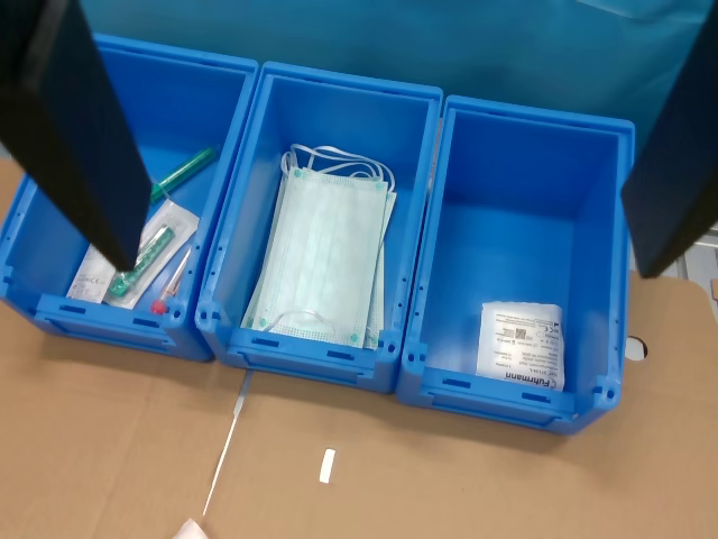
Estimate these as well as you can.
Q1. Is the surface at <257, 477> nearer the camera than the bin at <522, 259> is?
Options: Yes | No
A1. Yes

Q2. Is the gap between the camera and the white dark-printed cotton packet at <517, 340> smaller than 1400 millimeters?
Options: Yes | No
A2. Yes

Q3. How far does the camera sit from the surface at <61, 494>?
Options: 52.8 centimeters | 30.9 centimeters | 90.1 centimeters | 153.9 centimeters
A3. 52.8 centimeters

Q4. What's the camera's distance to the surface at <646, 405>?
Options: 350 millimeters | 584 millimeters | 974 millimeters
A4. 584 millimeters

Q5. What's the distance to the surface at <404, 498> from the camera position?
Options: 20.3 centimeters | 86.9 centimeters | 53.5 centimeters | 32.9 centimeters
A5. 53.5 centimeters

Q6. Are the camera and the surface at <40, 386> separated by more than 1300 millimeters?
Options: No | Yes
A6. No

